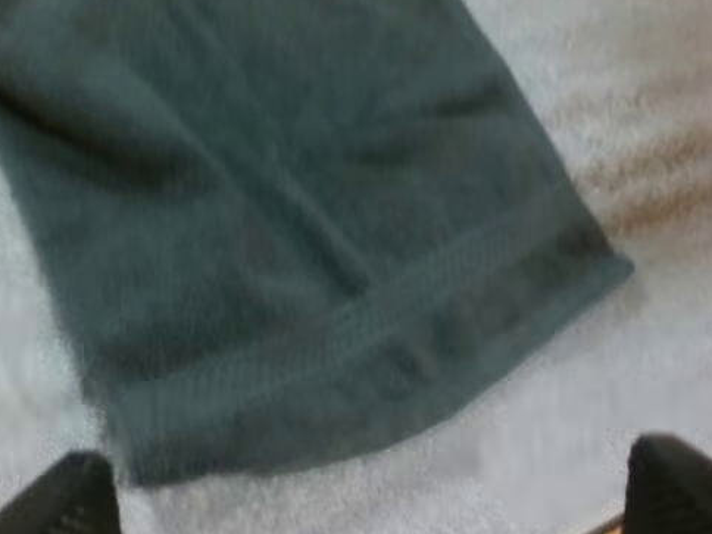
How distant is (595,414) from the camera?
441mm

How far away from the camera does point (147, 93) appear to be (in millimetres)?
414

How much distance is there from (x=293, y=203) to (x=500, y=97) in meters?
0.138

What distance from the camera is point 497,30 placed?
19.61 inches

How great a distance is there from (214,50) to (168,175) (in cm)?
7.1

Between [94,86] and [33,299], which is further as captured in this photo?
[94,86]

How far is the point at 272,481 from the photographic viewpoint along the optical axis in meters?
0.376

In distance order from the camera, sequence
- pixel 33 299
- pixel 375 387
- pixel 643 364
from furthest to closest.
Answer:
1. pixel 643 364
2. pixel 375 387
3. pixel 33 299

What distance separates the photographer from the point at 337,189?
431 mm

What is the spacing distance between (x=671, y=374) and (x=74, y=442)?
0.967ft

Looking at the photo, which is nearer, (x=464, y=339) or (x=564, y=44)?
(x=464, y=339)

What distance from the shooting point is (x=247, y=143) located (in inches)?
16.65

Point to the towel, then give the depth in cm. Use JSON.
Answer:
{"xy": [274, 190], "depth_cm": 42.0}

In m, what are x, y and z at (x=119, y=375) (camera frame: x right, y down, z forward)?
(-0.097, 0.045, 0.368)

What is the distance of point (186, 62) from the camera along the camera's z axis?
0.426 meters

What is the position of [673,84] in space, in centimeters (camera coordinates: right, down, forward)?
(18.4, -10.6, 52.9)

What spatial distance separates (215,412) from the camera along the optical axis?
1.234ft

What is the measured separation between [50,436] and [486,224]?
23.0 centimetres
